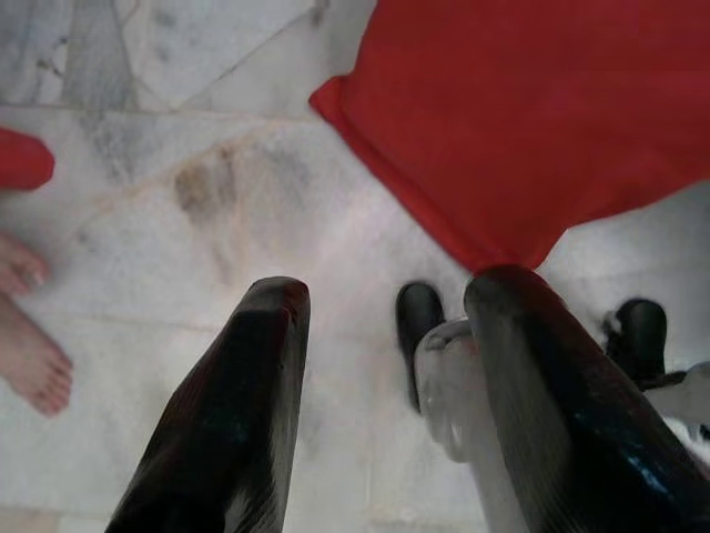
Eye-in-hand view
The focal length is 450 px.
Q: How do the surface at (x=643, y=156) and the surface at (x=283, y=265) compare, which is closer to the camera?
A: The surface at (x=643, y=156).
Q: Range to the surface at (x=109, y=390)?
A: Roughly 68.3 centimeters.
Q: Say the depth of the surface at (x=386, y=168).
A: Roughly 60.6 centimeters.
Q: Less than 40 centimeters between the lens and the surface at (x=242, y=202)? Write 1 for yes and 0 for no.
A: 0
Q: Depth estimate for the surface at (x=29, y=30), please.
A: Roughly 66.9 centimeters.
Q: Is distance camera to the surface at (x=110, y=415) smaller than 100 centimeters? Write 1 for yes and 0 for no.
A: 1
